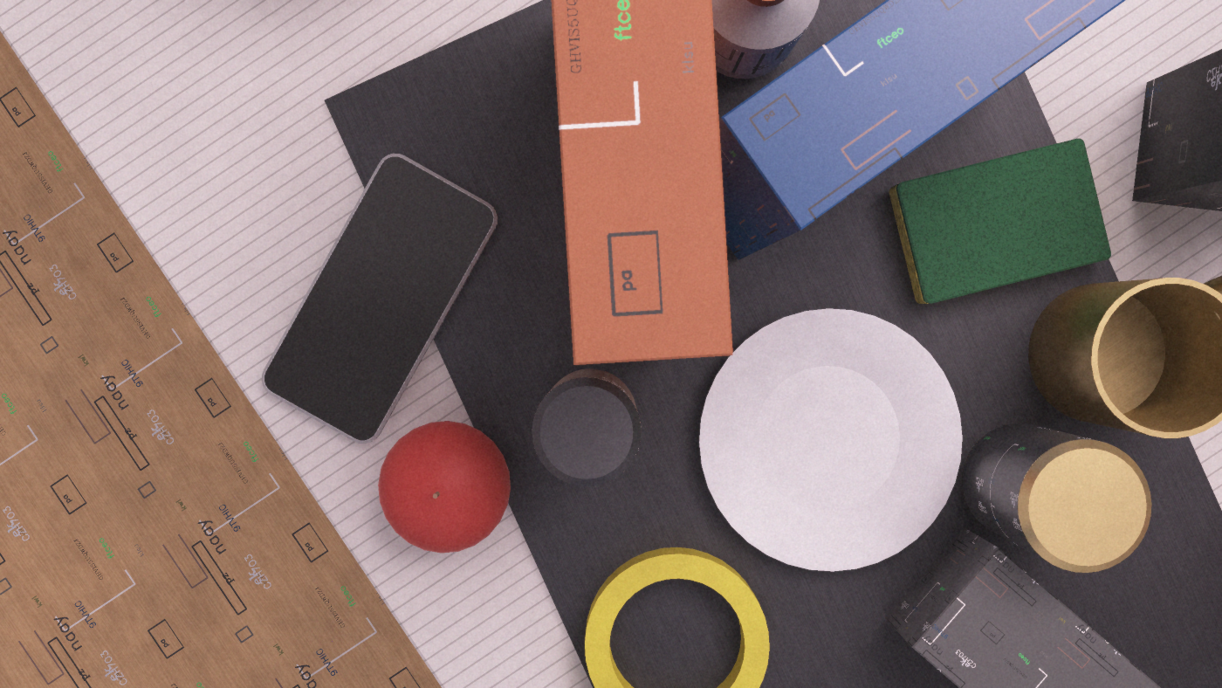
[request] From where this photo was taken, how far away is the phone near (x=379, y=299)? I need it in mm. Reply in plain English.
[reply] Roughly 820 millimetres.
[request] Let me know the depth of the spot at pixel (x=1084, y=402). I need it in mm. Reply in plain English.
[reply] About 754 millimetres from the camera.
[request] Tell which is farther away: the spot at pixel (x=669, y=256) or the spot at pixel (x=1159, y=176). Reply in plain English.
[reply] The more distant is the spot at pixel (x=1159, y=176).
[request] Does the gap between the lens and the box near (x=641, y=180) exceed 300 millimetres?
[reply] yes
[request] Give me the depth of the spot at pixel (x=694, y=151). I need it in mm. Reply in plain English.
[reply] Around 498 millimetres.
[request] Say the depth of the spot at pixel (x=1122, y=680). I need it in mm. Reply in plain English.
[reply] It's roughly 755 millimetres from the lens.
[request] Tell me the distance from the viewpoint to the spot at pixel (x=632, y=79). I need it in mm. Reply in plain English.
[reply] Roughly 498 millimetres.
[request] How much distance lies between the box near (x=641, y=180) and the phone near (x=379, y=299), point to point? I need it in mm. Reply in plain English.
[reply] Roughly 353 millimetres.
